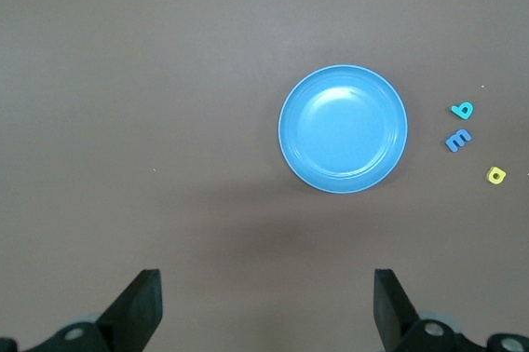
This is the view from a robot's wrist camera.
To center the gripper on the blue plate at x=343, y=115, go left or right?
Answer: right
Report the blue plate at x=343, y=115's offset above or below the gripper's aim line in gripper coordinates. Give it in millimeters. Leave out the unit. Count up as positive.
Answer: 66
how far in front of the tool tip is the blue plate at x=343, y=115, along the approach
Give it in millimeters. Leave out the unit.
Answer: 409
